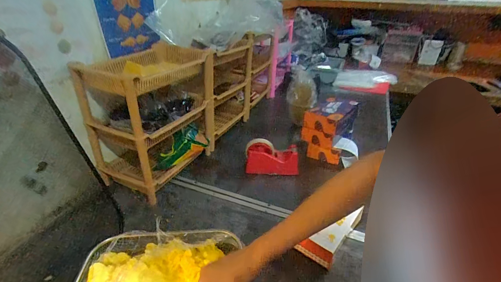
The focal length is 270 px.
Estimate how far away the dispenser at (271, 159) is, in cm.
80.5
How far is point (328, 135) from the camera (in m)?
0.83
